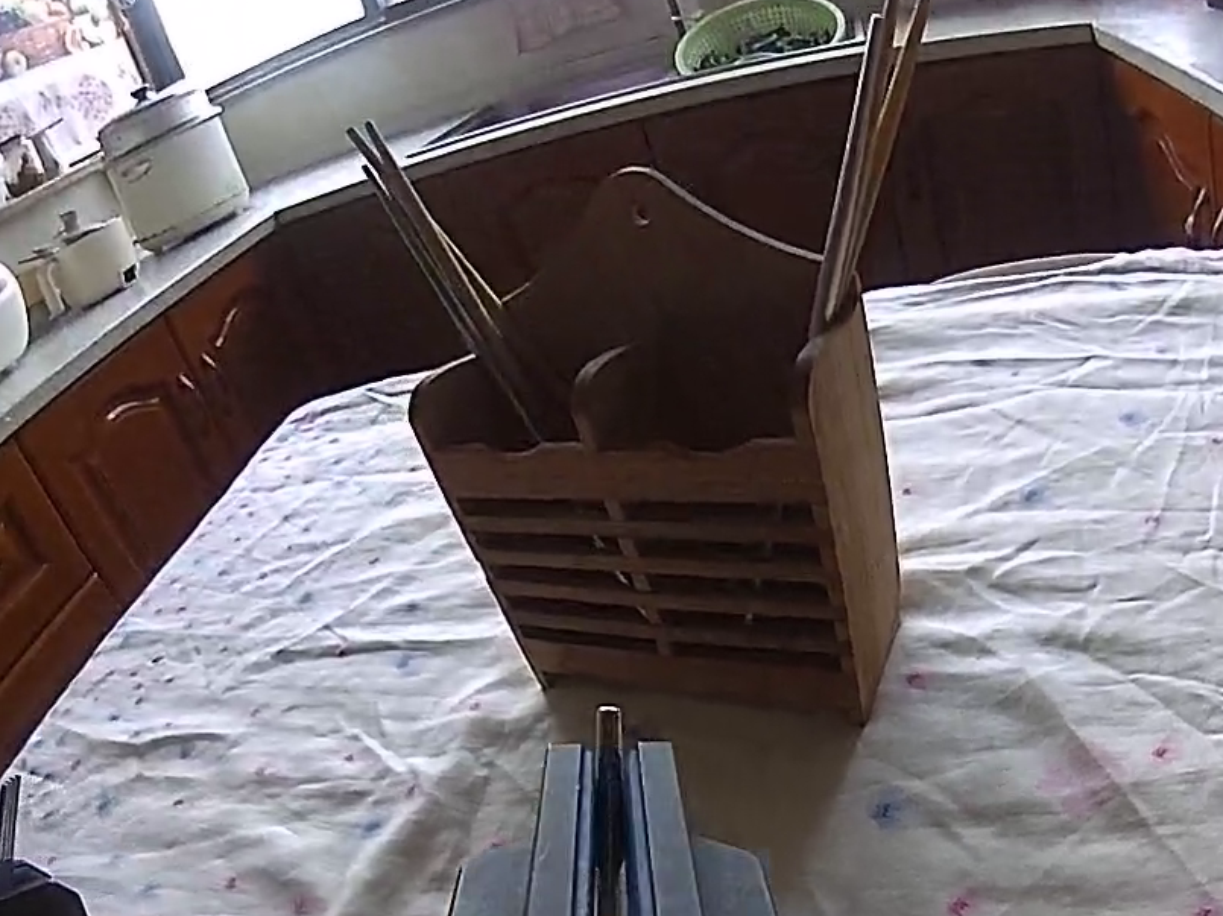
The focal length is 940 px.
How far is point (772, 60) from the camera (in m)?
1.31
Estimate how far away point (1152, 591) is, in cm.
31.8
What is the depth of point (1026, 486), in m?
0.40
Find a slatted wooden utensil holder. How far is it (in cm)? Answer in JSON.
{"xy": [708, 544], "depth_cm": 30.6}
